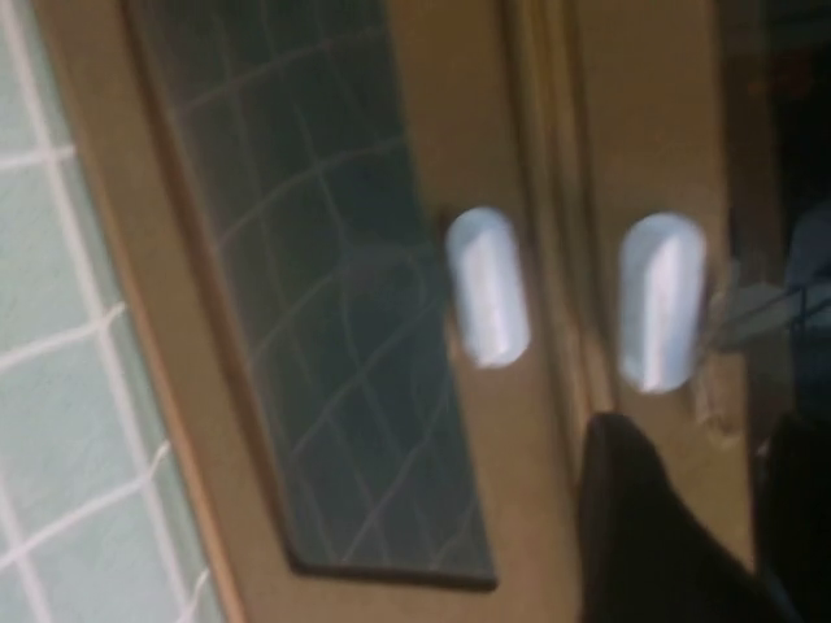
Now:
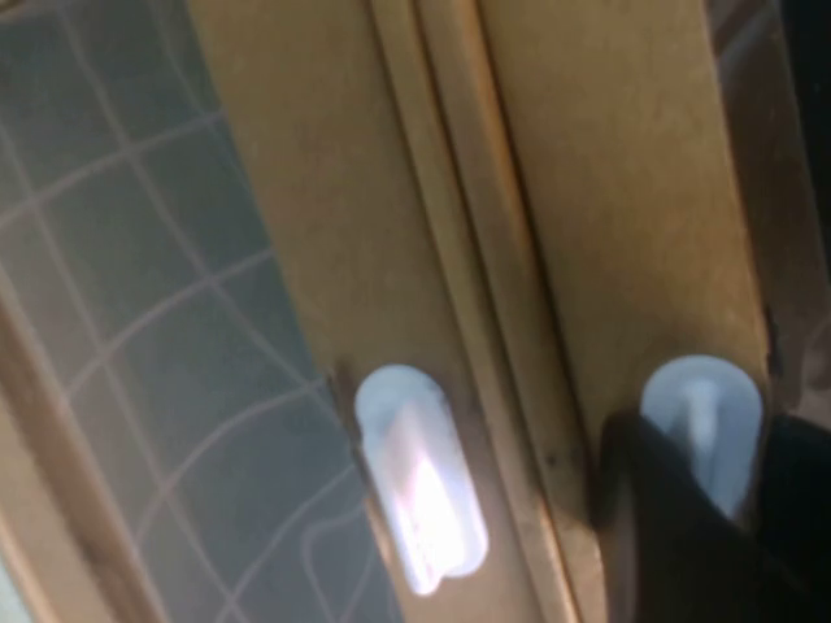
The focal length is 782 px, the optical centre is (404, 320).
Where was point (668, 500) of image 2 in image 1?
on the gripper
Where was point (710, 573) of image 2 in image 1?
on the gripper
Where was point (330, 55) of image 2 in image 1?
out of view
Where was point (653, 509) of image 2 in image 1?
on the gripper
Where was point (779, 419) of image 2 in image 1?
on the gripper
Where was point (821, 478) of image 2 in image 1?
on the gripper
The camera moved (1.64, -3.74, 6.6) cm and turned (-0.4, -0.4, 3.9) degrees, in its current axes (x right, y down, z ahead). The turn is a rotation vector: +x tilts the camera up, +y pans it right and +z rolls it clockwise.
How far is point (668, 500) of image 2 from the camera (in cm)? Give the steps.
Match in image 1: it moves with the camera, so can't triangulate
Depth ≈ 8.8 cm
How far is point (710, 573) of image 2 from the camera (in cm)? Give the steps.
Match in image 1: it moves with the camera, so can't triangulate
Depth ≈ 7.4 cm
